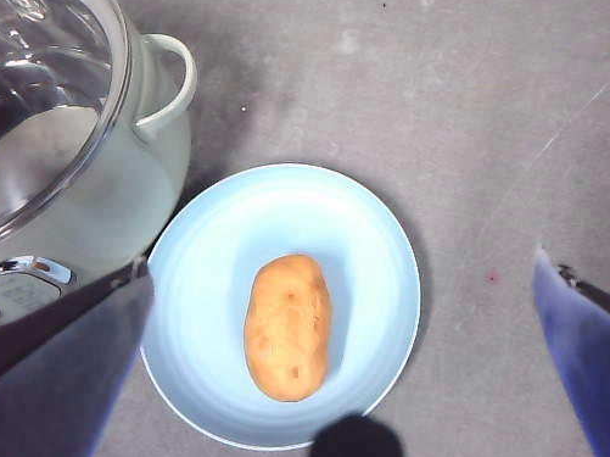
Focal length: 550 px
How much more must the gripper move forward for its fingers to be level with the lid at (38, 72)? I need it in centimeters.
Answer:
34.2 centimeters.
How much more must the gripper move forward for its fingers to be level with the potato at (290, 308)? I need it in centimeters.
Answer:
18.1 centimeters.
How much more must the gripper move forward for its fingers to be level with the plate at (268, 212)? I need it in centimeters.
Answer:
27.7 centimeters.
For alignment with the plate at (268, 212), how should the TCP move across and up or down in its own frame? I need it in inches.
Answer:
2.4 inches left, then 4.6 inches down.
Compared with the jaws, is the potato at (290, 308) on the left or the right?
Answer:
Left.
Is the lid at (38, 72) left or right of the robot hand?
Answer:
Left.
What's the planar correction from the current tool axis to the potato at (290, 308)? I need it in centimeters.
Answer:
3.6 centimeters left, then 14.0 centimeters down.
